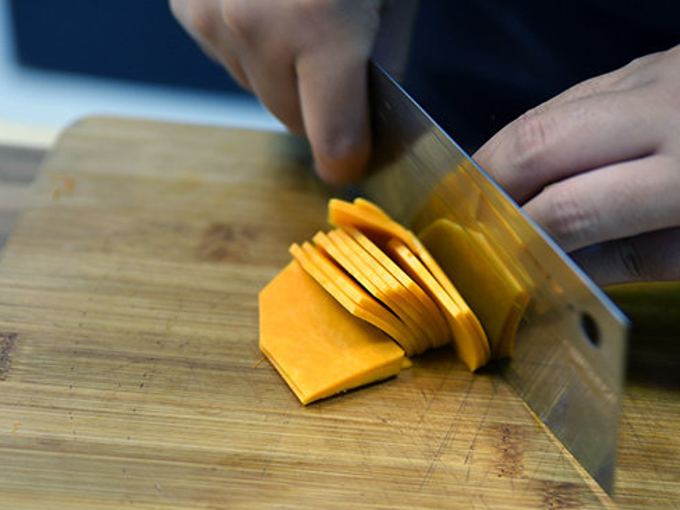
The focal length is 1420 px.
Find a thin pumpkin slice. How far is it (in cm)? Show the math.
Position in the image: (431, 265)
Endpoints: (337, 198), (491, 357)
Size in the image = sqrt((491 - 337)^2 + (357 - 198)^2) = 221 px
True size: about 7.2 cm
Distance = focal length * true size / size in the image = 1420 * 7.2 / 221 = 46.3 cm
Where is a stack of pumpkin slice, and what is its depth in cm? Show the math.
Position in the image: (382, 301)
Endpoints: (259, 318), (521, 284)
Size in the image = sqrt((521 - 259)^2 + (318 - 284)^2) = 264 px
True size: about 8.6 cm
Distance = focal length * true size / size in the image = 1420 * 8.6 / 264 = 46.3 cm
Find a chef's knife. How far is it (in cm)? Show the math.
Position in the image: (558, 290)
Endpoints: (369, 73), (612, 487)
Size in the image = sqrt((612 - 369)^2 + (487 - 73)^2) = 480 px
True size: about 14.8 cm
Distance = focal length * true size / size in the image = 1420 * 14.8 / 480 = 43.8 cm
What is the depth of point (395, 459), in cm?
43.4
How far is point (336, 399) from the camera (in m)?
0.451
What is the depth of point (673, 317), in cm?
49.5
